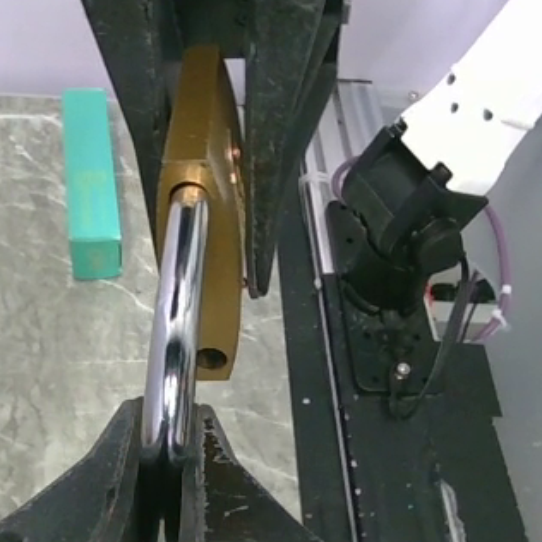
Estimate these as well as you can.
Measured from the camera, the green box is 585 mm away.
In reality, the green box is 39 mm wide.
